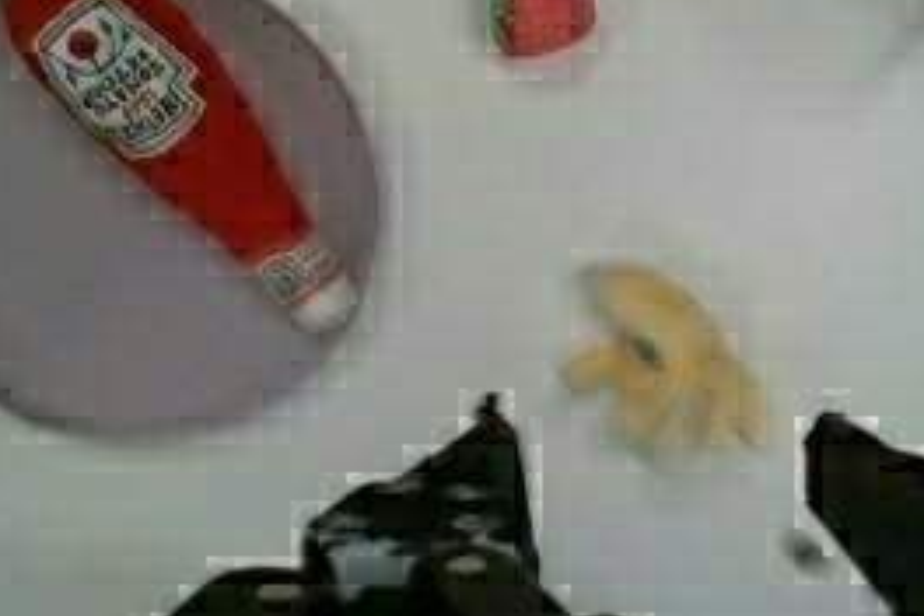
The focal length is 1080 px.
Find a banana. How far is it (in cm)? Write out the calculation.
Position in the image: (670, 365)
Edge pixels: (609, 321), (756, 446)
Span in pixels = √((756 - 609)² + (446 - 321)²) = 193 px
Physical span ≈ 10.5 cm
Depth = focal length · physical span / span in pixels = 1080 · 10.5 / 193 = 58.8 cm
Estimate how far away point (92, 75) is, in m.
0.512
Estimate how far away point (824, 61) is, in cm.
58.0
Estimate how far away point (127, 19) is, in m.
0.513
